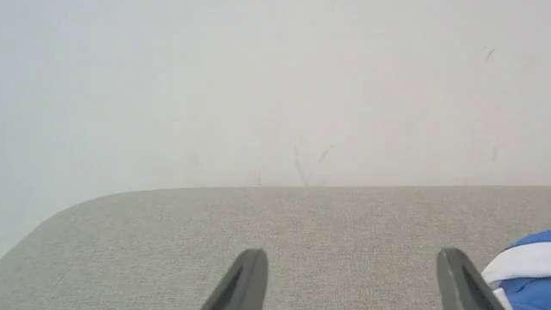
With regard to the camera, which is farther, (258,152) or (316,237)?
(258,152)

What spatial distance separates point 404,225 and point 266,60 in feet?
0.92

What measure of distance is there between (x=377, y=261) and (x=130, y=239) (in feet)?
0.76

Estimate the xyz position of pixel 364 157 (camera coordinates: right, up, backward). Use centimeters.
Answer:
(12.0, -0.2, -57.5)

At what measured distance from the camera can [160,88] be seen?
592 millimetres

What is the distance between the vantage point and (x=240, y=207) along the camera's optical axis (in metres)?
0.45

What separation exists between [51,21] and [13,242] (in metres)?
0.38

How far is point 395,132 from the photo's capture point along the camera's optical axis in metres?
0.55

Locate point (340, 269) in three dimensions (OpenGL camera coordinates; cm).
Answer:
(4.9, -8.8, -31.5)

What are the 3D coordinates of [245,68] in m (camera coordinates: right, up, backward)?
(-0.033, 0.103, -0.557)

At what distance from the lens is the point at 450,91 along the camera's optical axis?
51.6 centimetres

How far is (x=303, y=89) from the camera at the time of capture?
21.84 inches

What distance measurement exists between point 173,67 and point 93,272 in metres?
0.29

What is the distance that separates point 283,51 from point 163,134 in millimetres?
200

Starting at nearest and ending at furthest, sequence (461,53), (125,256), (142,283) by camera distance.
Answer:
(142,283) → (125,256) → (461,53)

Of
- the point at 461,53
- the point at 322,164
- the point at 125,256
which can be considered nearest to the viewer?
the point at 125,256

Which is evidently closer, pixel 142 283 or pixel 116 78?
pixel 142 283

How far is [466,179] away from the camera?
0.56 m

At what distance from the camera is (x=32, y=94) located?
62.7 centimetres

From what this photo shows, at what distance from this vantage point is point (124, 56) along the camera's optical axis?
0.58m

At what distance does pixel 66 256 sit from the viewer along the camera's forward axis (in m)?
0.41

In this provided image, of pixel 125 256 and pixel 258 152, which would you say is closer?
pixel 125 256

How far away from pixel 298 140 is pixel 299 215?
0.19 metres
